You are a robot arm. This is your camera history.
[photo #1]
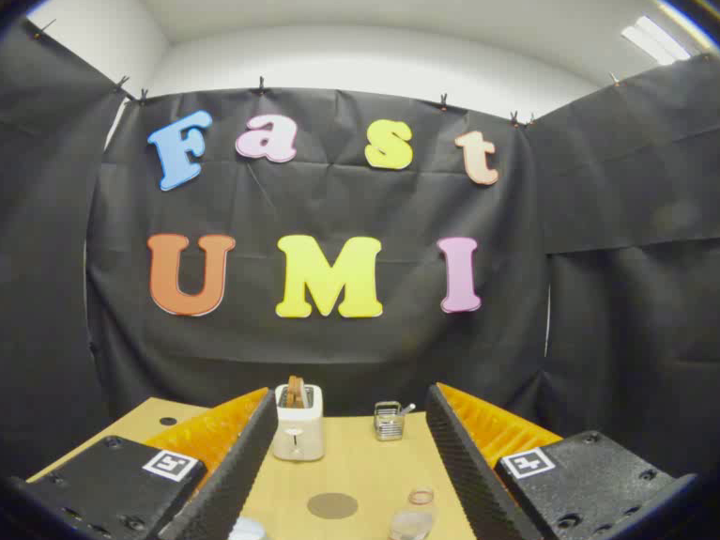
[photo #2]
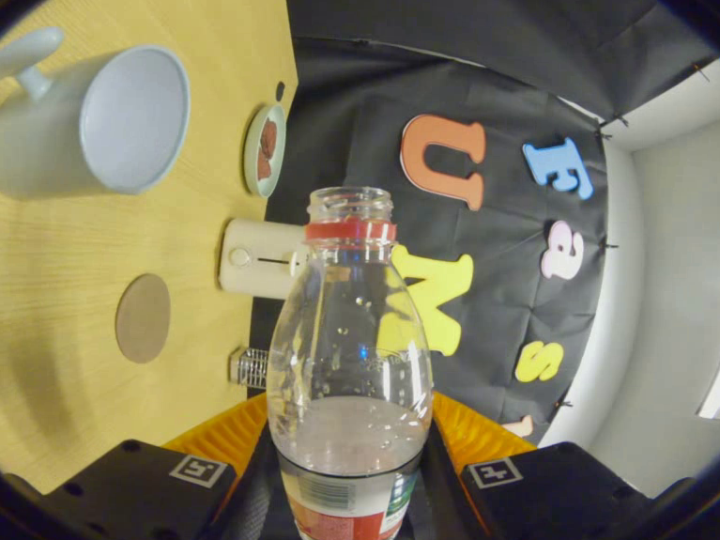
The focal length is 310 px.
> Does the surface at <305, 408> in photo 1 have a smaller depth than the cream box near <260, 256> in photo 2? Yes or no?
No.
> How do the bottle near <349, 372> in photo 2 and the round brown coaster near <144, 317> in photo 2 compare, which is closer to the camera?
bottle
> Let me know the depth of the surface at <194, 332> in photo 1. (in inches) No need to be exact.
35
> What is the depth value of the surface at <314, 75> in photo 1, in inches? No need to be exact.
43
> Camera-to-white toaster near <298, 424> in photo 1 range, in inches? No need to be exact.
23
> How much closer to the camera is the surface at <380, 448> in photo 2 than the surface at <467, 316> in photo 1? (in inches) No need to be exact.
38
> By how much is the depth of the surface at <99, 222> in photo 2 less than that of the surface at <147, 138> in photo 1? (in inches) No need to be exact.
30
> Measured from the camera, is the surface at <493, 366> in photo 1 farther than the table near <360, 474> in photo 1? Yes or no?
Yes.
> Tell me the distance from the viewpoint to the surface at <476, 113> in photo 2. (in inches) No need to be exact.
34
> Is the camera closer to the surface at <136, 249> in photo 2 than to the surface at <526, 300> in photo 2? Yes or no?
Yes.
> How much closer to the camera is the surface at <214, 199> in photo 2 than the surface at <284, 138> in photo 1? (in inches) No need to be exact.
25
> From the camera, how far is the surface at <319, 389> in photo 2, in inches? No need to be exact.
3
